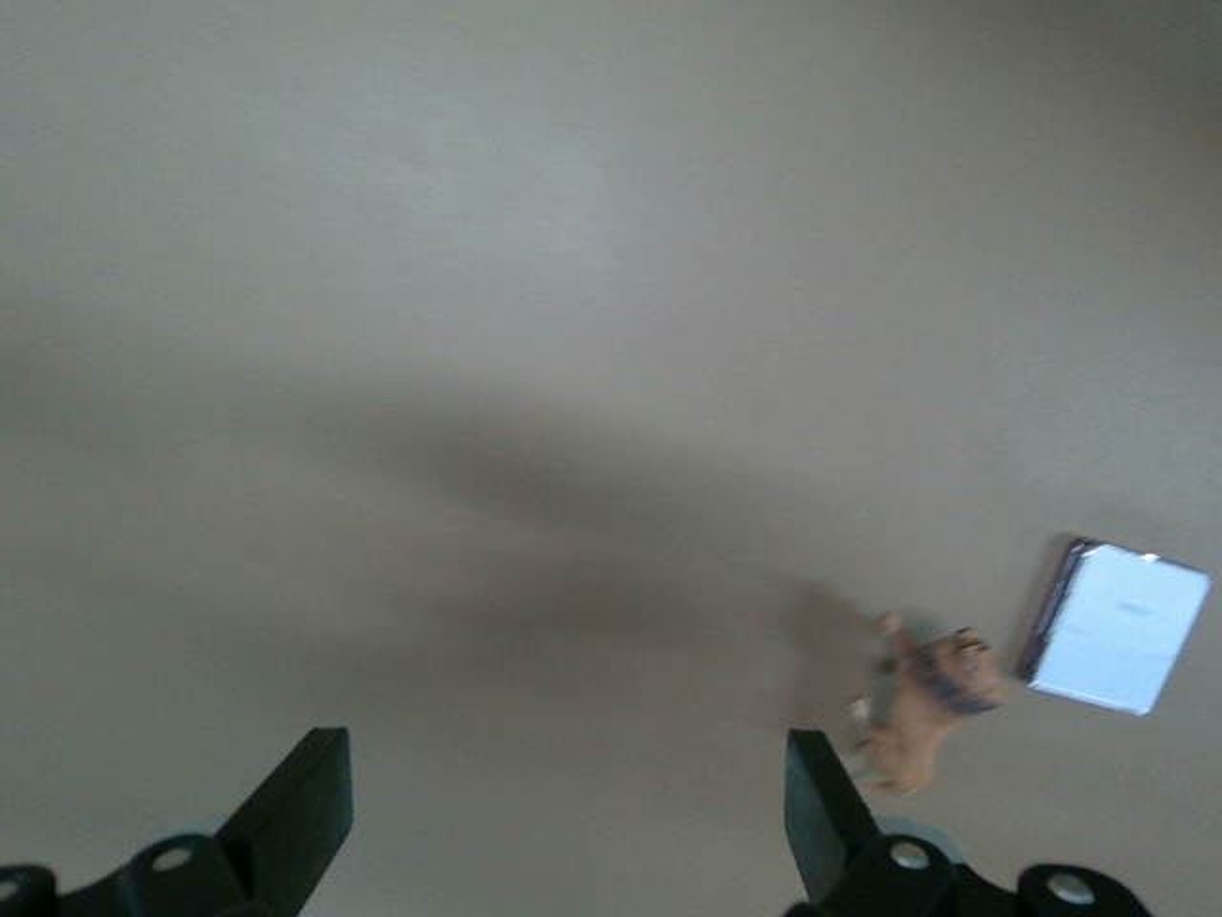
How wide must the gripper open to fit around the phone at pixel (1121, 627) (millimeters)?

Roughly 81 mm.

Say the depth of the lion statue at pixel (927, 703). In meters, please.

I'd say 0.343 m.

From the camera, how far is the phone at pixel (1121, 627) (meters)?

I'd estimate 0.391 m.

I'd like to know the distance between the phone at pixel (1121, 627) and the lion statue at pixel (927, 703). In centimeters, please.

About 13.6 cm, straight-line.

